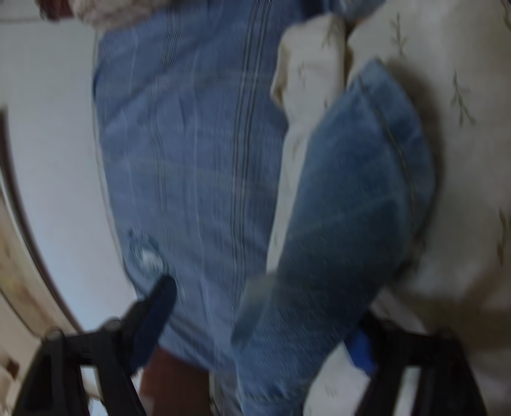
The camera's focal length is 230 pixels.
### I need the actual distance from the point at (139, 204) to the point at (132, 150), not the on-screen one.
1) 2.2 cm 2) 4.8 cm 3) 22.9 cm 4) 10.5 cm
4

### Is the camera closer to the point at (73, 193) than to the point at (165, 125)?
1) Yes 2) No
2

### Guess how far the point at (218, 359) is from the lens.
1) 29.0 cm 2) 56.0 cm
2

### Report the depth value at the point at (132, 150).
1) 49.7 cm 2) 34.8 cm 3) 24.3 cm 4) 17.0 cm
2

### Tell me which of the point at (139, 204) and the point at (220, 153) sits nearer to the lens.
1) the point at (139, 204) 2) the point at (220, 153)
2

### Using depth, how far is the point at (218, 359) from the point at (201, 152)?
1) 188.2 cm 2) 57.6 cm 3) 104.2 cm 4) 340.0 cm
2

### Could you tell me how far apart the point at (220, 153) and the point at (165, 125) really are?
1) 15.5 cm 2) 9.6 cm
2

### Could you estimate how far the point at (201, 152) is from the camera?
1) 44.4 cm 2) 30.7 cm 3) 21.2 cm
2

